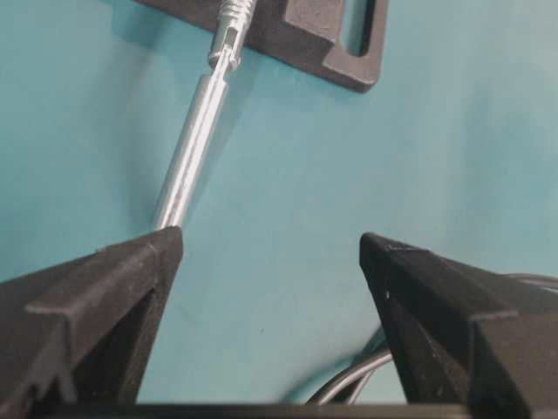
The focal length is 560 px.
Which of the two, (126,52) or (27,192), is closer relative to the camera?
(27,192)

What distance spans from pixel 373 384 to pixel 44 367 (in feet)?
0.583

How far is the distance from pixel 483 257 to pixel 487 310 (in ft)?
0.647

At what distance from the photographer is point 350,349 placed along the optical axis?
0.775ft

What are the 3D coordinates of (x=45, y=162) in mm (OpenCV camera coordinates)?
(-85, -16, 211)

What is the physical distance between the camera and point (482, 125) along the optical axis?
311 mm

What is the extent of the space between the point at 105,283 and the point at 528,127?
0.292 metres

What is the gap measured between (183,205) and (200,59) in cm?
8.2

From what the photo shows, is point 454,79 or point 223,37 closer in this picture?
point 223,37

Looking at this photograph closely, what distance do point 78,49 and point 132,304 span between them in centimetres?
14.8

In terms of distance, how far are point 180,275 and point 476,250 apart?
15.3cm

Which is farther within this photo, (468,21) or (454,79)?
(468,21)

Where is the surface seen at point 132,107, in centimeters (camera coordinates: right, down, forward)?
(-5.7, -4.1, 23.1)

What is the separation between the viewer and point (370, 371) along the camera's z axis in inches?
8.87

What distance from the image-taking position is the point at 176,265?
0.528 feet

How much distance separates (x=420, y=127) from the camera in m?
0.292

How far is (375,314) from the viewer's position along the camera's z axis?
24.6 centimetres

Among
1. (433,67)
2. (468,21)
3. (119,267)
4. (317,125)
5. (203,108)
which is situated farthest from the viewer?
(468,21)

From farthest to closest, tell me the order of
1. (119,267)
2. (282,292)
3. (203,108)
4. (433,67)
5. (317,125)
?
(433,67)
(317,125)
(282,292)
(203,108)
(119,267)

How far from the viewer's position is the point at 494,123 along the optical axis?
0.315m

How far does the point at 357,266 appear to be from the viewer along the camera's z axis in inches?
9.86

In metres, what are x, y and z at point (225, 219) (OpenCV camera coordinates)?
(-0.018, 0.006, 0.233)

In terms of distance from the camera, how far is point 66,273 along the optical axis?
0.111 m
